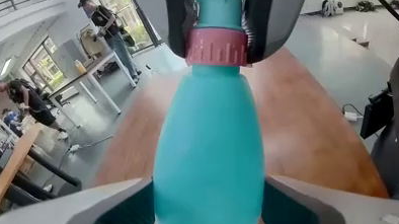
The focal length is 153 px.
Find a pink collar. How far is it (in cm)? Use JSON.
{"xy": [216, 48], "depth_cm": 6.2}
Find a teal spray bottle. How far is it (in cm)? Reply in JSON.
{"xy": [207, 151], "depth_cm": 6.3}
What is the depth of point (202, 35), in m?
0.065
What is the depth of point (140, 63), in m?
3.633
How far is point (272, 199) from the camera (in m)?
0.073
